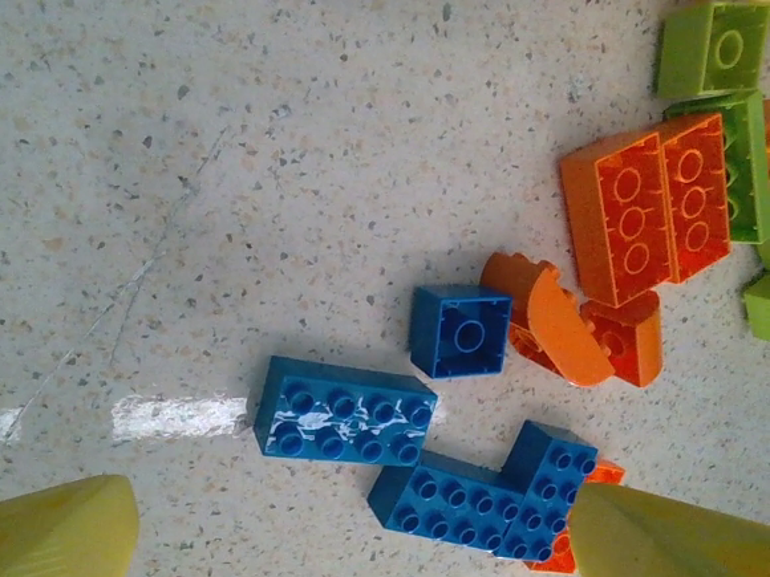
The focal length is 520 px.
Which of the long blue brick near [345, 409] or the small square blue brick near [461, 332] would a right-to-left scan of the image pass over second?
the long blue brick

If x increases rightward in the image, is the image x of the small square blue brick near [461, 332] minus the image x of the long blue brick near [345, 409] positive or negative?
positive

